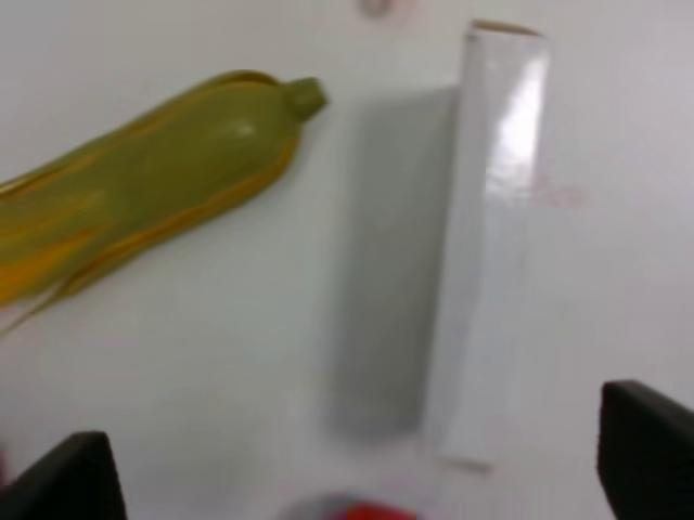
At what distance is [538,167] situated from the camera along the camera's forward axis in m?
0.29

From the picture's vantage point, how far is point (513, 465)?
0.948 ft

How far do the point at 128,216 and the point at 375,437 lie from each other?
0.14m

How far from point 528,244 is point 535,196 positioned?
21 millimetres

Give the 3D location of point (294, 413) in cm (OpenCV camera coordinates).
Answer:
(-2.3, 7.0, 29.7)

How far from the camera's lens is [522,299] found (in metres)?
0.29

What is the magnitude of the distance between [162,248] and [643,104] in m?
0.22

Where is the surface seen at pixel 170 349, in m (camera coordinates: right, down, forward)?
(-0.079, 0.042, 0.301)

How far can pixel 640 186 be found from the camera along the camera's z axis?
11.16 inches

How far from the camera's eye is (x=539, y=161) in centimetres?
28.7

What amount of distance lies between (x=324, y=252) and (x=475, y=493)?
124mm

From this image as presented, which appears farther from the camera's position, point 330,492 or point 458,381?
point 330,492

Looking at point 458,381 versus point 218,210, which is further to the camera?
point 218,210

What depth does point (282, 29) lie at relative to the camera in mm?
296

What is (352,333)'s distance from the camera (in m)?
0.29

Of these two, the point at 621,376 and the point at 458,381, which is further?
the point at 621,376

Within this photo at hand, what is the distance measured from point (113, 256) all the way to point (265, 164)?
8.2 centimetres

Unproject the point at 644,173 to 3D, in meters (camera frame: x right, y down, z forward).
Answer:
(0.127, -0.035, 0.283)

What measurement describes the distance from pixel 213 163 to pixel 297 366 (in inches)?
3.97

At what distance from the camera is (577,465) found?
0.29 metres

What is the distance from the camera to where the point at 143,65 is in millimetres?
301
